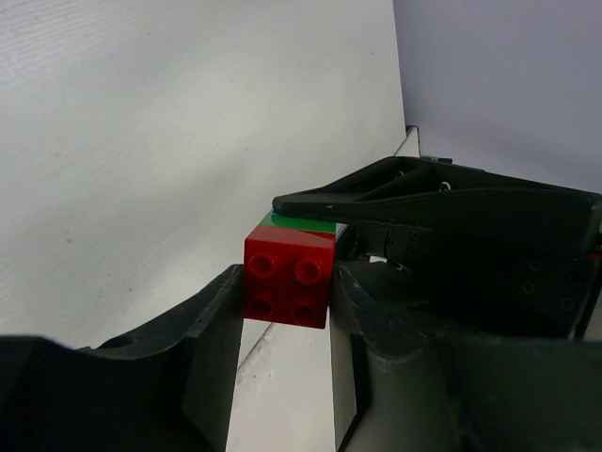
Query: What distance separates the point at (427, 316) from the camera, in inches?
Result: It's roughly 6.4 inches from the lens.
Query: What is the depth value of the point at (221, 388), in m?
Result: 0.102 metres, roughly.
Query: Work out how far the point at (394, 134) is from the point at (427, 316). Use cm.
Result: They're about 59.1 centimetres apart.
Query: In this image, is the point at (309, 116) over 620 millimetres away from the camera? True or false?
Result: false
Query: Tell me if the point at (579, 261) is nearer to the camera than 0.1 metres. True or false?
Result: false
